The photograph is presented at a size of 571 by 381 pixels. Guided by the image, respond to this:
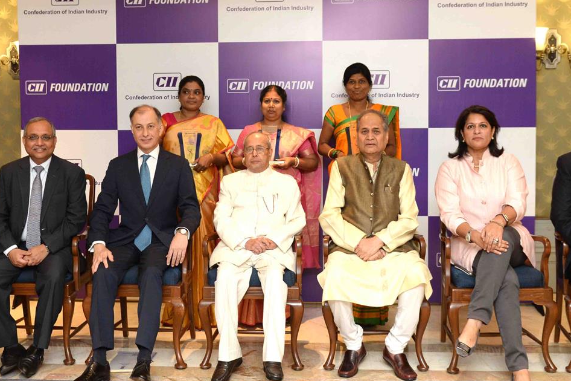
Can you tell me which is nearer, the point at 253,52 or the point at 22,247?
the point at 22,247

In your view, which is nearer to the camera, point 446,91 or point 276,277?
point 276,277

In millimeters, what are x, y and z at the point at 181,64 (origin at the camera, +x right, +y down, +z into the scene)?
(-830, -1009, 5204)

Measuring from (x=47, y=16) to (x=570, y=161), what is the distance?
403 centimetres

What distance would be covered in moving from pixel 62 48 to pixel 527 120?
3.71m

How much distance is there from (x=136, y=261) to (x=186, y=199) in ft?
1.56

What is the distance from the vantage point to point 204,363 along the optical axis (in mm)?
3757

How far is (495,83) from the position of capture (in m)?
5.05

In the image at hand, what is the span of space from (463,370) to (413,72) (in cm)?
238

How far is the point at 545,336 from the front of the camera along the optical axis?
372cm

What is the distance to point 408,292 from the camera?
11.9ft

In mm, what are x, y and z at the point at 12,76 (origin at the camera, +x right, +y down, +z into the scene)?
(-2673, -1116, 6342)

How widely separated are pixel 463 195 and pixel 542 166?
8.48 feet

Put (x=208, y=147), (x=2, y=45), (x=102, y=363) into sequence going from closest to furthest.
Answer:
(x=102, y=363) < (x=208, y=147) < (x=2, y=45)

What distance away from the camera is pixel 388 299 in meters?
3.61

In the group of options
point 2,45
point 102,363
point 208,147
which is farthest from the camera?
point 2,45

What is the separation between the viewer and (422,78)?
16.7ft

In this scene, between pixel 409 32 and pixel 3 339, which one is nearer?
pixel 3 339

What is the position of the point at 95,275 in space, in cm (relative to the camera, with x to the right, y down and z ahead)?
(-107, 47, 364)

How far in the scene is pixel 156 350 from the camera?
406 cm

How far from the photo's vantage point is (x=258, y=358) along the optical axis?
3917mm

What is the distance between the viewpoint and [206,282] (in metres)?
3.78

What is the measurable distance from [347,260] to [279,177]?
2.21 ft
